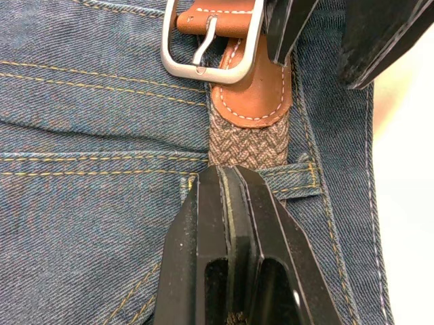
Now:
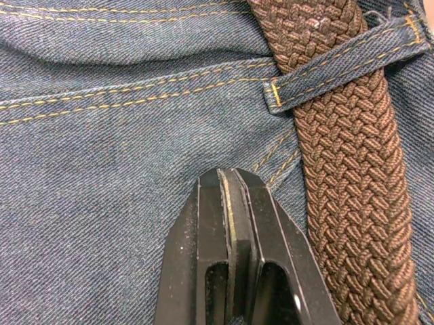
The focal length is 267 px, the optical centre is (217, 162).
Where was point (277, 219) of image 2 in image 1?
on the gripper
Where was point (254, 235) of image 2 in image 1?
on the gripper
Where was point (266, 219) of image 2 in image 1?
on the gripper
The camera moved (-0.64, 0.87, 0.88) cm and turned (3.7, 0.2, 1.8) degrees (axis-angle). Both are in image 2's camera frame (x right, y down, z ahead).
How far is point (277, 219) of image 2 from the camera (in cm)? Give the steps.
In image 1: it moves with the camera, so can't triangulate
Estimated depth: about 6.6 cm
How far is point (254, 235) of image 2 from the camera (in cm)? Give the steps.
In image 1: it moves with the camera, so can't triangulate
Estimated depth: about 6.2 cm
